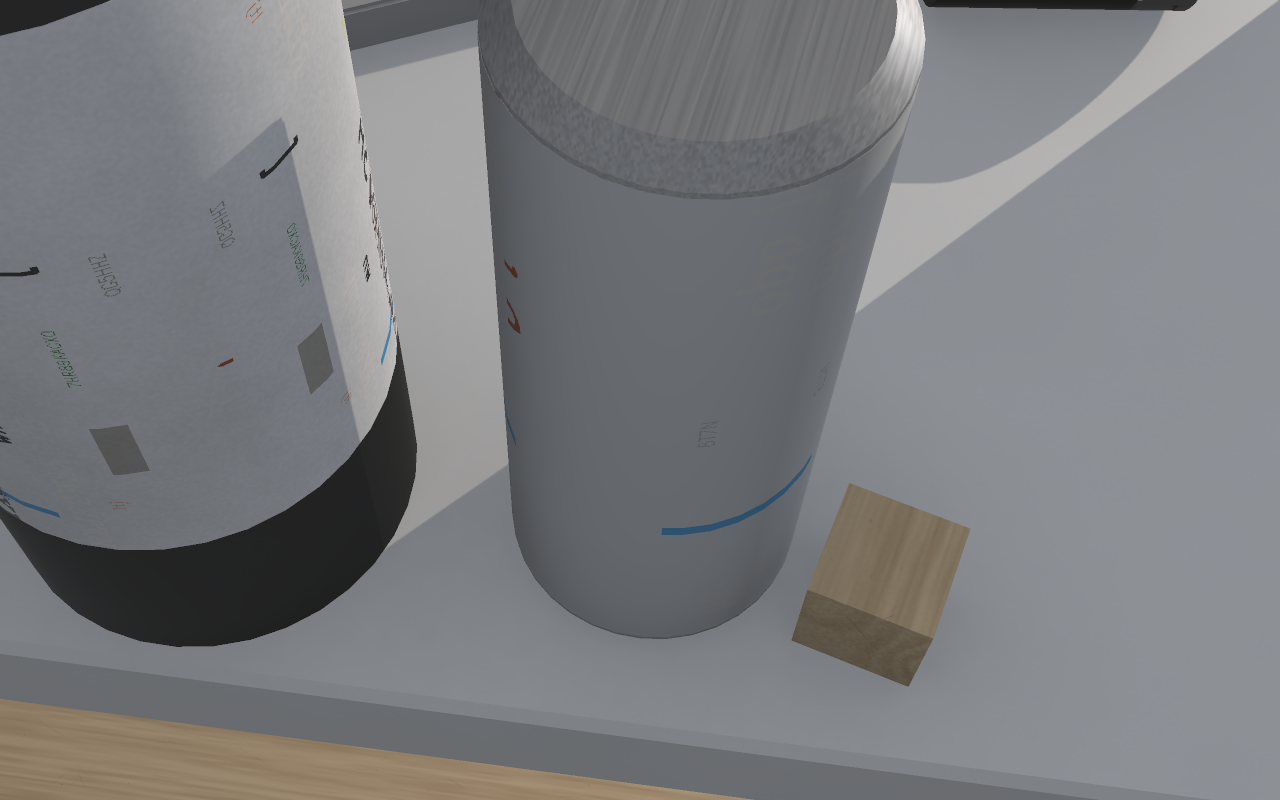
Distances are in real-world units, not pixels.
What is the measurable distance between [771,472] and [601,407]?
0.034m

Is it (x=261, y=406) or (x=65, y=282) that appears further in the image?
(x=261, y=406)

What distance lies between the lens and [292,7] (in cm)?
17.8

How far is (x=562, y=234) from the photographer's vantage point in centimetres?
18.3

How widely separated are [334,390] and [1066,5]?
21.0cm

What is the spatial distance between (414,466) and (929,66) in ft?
0.511

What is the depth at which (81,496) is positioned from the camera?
226mm

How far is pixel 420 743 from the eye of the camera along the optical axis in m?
0.290

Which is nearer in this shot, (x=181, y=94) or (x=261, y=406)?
(x=181, y=94)

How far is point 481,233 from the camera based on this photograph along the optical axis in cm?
32.6

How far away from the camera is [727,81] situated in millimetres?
171

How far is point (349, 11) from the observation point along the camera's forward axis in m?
0.343

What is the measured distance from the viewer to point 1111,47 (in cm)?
36.2

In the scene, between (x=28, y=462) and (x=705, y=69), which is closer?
(x=705, y=69)

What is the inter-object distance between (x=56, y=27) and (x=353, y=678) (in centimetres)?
15.0

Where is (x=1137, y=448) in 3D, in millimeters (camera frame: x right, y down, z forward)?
(99, 10, 305)

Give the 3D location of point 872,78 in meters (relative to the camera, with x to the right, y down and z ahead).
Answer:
(0.026, -0.036, 0.172)

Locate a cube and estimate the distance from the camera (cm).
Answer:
[880, 585], 26.2 cm
